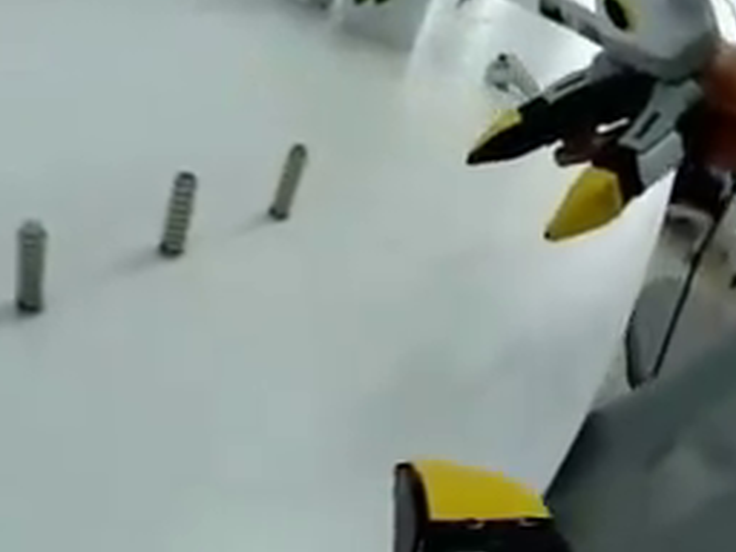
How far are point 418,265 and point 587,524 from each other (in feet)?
0.757

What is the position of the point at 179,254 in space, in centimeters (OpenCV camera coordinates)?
(-12.0, -1.3, 37.6)

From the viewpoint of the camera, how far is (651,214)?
750 millimetres

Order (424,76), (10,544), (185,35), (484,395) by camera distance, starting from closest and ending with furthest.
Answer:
(10,544), (484,395), (185,35), (424,76)

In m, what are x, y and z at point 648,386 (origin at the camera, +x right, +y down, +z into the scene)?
(0.198, 0.079, 0.384)

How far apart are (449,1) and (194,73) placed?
112.6 cm

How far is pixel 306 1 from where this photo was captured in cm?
101.5

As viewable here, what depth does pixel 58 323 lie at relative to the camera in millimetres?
296

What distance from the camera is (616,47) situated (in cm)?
35.8

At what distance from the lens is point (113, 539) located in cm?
22.5

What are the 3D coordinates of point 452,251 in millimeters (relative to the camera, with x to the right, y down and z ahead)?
(70, -18, 499)

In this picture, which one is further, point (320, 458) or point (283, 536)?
point (320, 458)

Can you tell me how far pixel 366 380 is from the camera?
356mm

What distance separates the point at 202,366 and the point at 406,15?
76.3 cm

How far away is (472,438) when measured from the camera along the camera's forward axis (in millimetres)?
349

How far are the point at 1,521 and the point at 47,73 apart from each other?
0.463 metres

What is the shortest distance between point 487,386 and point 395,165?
0.884ft

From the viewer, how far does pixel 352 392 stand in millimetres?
344

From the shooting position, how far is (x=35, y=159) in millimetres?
396

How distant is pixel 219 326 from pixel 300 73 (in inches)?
17.89

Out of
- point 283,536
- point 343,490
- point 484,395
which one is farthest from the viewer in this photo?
point 484,395

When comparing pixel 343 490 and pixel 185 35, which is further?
pixel 185 35

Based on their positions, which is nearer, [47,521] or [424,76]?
[47,521]
